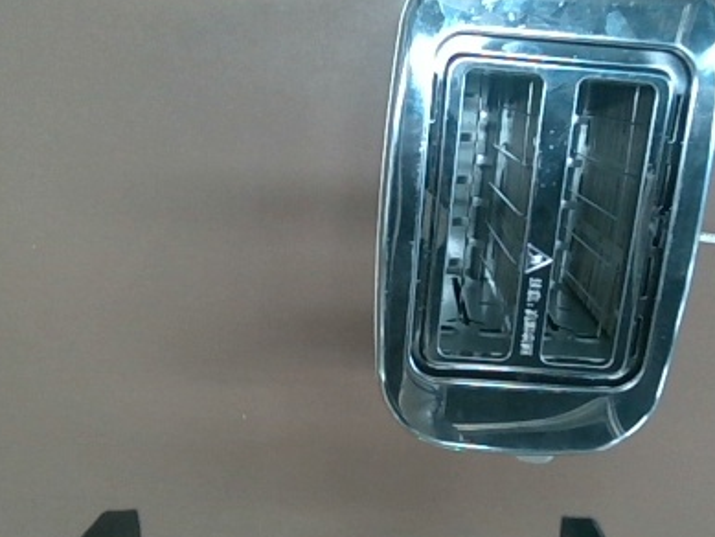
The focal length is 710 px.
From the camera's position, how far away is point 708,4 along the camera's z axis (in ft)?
0.995

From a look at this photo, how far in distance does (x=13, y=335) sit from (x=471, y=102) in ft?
1.352

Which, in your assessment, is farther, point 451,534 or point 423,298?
point 451,534

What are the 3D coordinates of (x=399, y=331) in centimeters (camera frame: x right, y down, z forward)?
(2.2, 3.2, 35.6)

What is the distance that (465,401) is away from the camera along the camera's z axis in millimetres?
360

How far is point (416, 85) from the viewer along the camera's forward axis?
32.5 centimetres

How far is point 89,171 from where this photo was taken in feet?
1.727

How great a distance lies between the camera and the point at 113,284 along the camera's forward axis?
54.7 centimetres

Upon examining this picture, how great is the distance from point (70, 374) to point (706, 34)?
497 mm

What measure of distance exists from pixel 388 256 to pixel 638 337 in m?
0.133

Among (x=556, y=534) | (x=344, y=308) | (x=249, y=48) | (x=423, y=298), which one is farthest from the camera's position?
(x=556, y=534)

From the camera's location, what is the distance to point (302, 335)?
550 mm

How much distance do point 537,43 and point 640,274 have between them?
124 millimetres

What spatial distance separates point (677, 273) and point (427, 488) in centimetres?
31.5

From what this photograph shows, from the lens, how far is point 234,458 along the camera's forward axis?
58.0 cm

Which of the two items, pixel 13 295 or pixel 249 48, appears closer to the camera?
pixel 249 48

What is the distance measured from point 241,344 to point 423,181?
0.876 ft

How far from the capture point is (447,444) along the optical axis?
0.367 metres

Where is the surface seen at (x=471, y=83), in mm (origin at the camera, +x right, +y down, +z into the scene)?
(53, -86, 329)

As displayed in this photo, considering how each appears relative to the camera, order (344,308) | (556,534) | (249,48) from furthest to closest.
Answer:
(556,534) → (344,308) → (249,48)

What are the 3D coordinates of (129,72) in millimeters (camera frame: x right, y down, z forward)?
(-158, -137, 507)

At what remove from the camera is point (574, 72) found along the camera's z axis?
315 mm

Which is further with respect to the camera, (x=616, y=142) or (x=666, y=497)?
(x=666, y=497)
